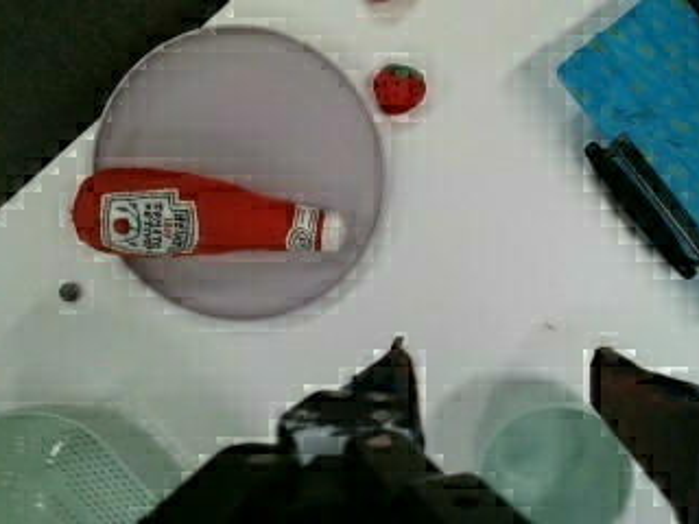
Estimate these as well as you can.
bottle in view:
Yes.
